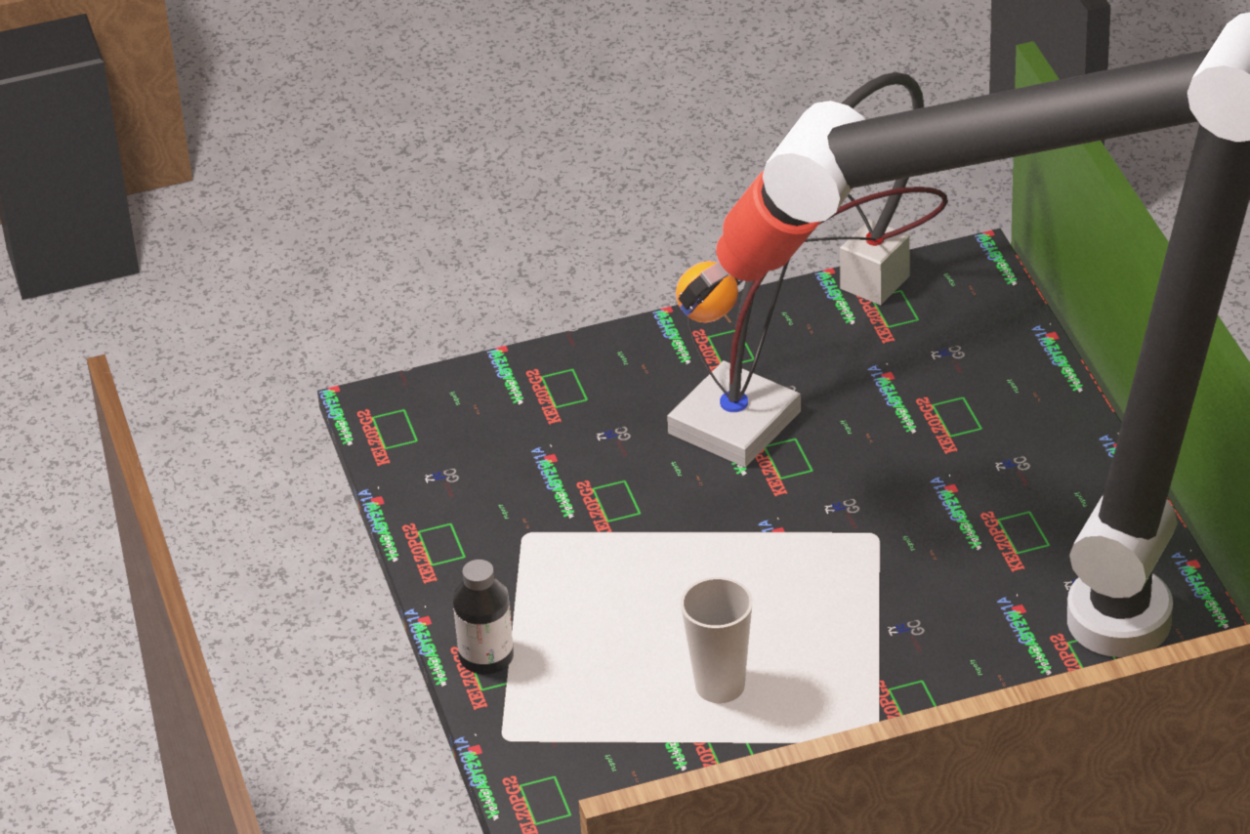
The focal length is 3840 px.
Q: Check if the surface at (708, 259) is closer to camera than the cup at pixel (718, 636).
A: No.
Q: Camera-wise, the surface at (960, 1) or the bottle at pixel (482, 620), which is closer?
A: The nearer one is the bottle at pixel (482, 620).
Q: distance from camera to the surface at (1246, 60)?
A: It's 3.26 metres away.
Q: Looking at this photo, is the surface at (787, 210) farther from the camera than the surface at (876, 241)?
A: No.
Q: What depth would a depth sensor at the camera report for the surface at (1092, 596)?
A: It's about 3.78 metres away.
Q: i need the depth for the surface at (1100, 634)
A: I'd say 3.76 metres.
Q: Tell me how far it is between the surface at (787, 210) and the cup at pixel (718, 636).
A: About 0.42 metres.
